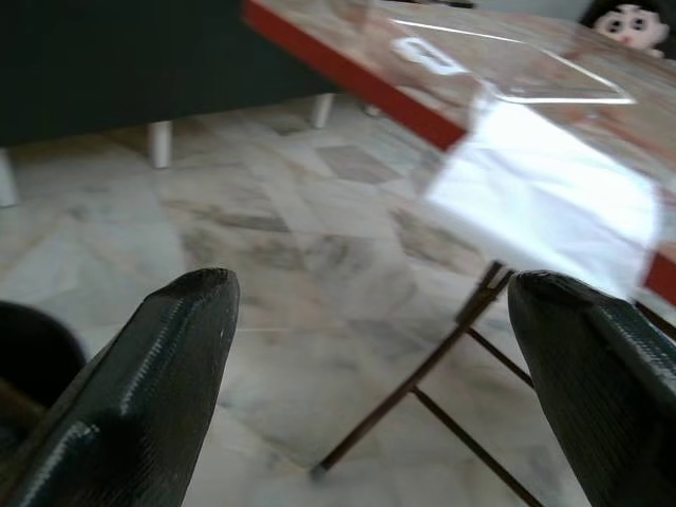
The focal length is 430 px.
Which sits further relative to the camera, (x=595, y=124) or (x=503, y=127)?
(x=595, y=124)

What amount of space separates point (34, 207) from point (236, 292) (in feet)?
3.684

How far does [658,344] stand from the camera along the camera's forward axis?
0.207 feet

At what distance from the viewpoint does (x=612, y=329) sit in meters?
0.067

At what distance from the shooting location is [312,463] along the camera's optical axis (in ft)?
2.604

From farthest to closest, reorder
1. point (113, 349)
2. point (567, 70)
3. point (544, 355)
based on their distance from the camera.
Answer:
point (567, 70) > point (544, 355) > point (113, 349)

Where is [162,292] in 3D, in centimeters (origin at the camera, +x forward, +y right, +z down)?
(7.6, -3.2, 0.8)

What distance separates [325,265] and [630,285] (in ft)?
3.091

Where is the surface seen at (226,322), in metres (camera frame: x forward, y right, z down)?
(0.092, -0.024, 0.016)

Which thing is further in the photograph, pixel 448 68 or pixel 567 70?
pixel 567 70

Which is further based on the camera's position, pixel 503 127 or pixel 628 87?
pixel 628 87

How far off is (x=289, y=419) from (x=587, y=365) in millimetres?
833

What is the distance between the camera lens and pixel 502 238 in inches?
7.53

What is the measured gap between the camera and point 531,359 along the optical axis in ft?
0.295

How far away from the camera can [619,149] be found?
28.2cm

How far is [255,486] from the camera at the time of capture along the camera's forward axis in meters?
0.755

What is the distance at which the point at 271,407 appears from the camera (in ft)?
2.734

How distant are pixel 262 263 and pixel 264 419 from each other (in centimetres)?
38.1

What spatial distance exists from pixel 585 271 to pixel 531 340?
119 millimetres

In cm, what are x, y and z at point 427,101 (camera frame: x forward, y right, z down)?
(24.8, 5.1, -8.5)

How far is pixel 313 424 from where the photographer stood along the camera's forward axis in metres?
0.833

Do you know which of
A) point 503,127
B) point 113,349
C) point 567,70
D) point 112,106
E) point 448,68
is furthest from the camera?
point 112,106

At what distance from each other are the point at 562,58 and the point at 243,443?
77.8 cm
